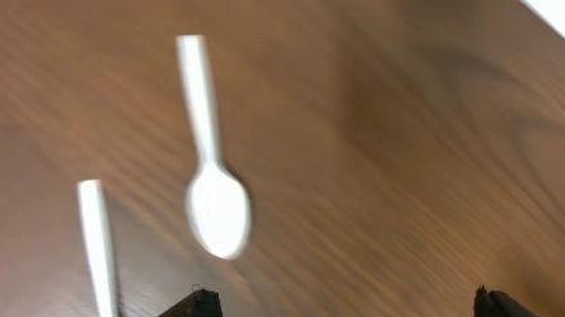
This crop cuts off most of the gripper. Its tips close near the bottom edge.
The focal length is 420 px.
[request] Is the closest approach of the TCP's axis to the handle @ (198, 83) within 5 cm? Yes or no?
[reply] no
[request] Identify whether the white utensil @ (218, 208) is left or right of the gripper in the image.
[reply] My answer: left.
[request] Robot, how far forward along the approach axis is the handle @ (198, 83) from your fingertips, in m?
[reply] About 0.245 m along the axis.
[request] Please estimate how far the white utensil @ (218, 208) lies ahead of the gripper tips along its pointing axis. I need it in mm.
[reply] 193 mm or so.
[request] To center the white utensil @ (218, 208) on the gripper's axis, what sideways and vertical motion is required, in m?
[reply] Move 0.092 m to the left and 0.094 m down.
